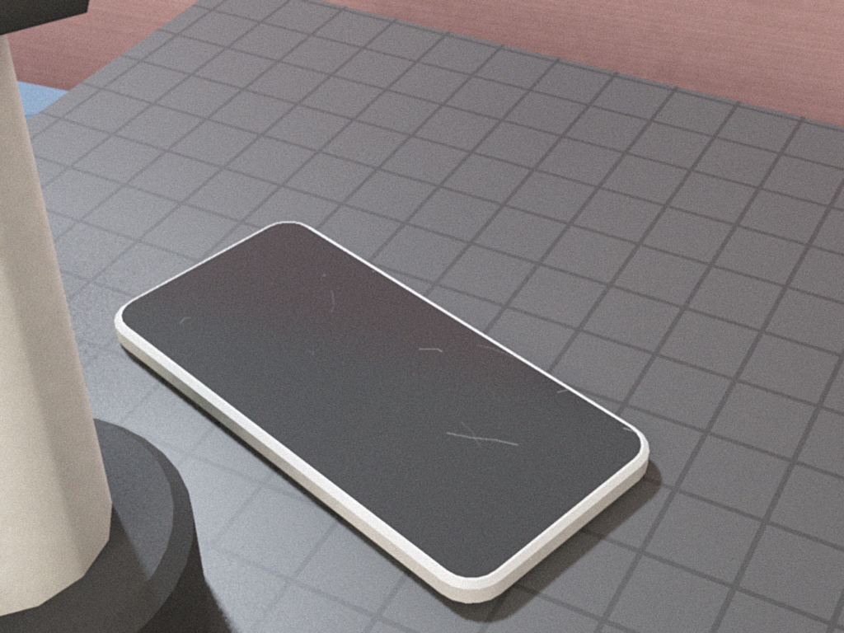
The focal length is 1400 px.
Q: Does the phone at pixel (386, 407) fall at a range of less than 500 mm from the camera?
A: Yep.
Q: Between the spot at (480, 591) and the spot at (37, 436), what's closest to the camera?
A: The spot at (37, 436).
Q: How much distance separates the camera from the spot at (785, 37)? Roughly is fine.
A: 679 mm.
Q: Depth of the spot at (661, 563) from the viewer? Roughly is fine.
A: 343 mm.
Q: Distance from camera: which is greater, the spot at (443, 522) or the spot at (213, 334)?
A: The spot at (213, 334).
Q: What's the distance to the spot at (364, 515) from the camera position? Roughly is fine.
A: 347 mm.
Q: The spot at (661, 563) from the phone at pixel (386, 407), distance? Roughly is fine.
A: 84 mm.
